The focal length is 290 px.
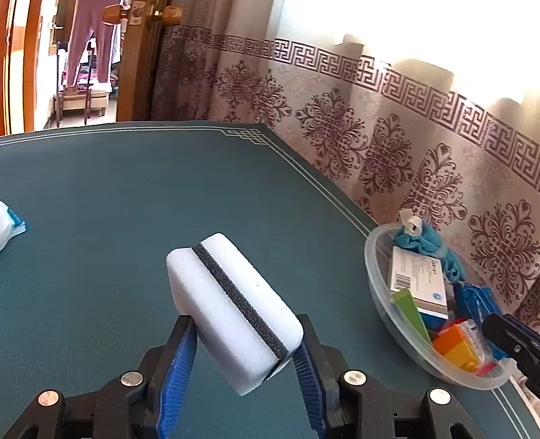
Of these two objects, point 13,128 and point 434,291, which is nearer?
point 434,291

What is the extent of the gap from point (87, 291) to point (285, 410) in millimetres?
163

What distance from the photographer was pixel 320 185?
0.44 metres

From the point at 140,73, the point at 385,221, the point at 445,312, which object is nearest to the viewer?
the point at 445,312

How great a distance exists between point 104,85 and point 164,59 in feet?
8.09

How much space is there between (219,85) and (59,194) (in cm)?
63.2

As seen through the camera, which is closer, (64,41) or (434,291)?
(434,291)

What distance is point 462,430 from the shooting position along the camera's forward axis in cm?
4.7

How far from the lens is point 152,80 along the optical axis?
31.15 inches

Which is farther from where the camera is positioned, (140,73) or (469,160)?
(140,73)

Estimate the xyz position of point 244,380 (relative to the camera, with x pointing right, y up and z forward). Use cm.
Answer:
(-0.8, -5.7, 9.3)

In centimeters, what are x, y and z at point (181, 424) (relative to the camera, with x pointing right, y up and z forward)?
(-4.9, -11.5, 13.1)

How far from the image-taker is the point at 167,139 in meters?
0.42

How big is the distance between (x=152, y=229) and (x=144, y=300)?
0.273 feet

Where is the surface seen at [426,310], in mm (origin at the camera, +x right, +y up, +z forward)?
(143, -78, 228)

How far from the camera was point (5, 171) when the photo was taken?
0.25 m

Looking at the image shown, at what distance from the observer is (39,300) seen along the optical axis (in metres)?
0.16

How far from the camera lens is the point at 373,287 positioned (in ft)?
0.76

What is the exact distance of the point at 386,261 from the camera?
0.30 metres

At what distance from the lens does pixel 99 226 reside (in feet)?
0.78

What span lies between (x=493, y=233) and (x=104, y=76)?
271.9cm

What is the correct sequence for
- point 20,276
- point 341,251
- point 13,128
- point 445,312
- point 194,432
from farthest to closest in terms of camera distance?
point 13,128
point 341,251
point 445,312
point 20,276
point 194,432

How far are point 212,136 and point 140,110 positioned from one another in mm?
333
